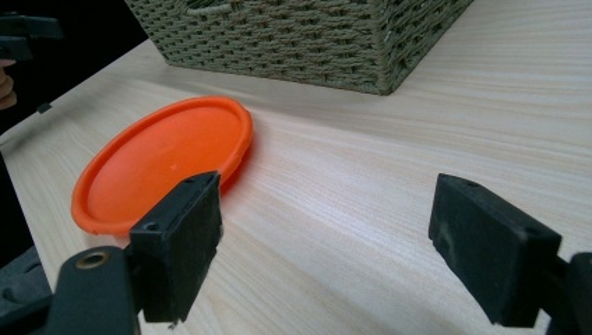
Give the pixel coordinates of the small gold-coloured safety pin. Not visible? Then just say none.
none
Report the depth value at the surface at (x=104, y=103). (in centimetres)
44.7 cm from the camera.
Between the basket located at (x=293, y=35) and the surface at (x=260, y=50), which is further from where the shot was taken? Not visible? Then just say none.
My answer is the surface at (x=260, y=50).
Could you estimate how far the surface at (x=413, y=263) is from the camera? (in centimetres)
Roughly 13.7 cm.
